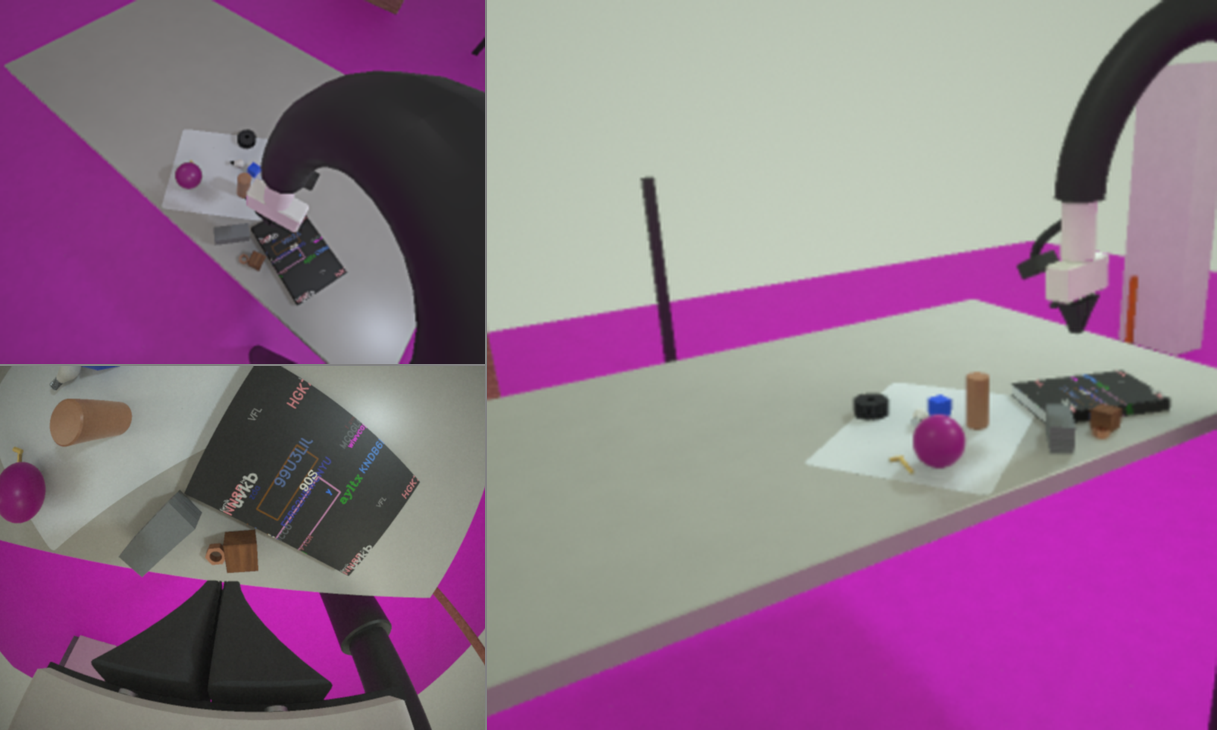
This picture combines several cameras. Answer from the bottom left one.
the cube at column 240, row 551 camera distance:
20.0 centimeters
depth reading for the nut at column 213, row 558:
23.4 centimeters
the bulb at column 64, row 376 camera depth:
11.9 centimeters
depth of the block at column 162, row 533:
18.3 centimeters
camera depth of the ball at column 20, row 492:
14.0 centimeters
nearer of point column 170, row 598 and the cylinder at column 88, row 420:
The cylinder at column 88, row 420
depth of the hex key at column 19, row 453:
15.9 centimeters
